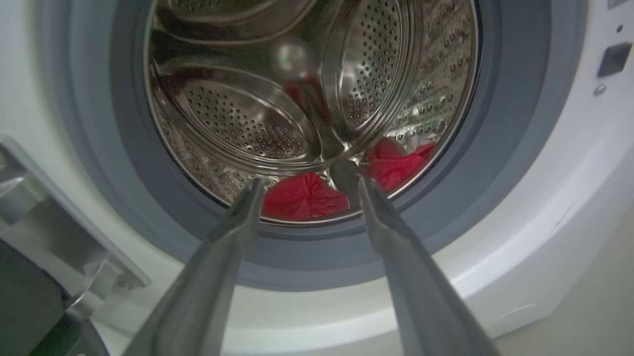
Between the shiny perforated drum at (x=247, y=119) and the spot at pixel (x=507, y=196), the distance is 479 mm.
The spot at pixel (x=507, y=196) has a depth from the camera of 234 mm.
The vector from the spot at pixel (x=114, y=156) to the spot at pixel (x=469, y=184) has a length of 290 mm.
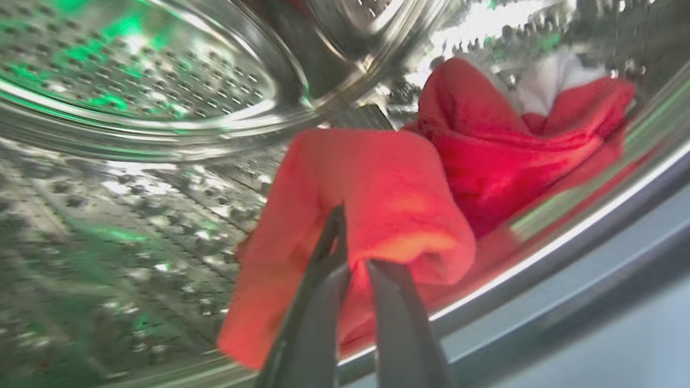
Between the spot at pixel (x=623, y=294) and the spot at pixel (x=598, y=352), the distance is 27 mm.
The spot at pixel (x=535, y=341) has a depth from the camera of 137 mm.
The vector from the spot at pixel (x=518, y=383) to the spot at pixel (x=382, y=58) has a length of 369 mm.
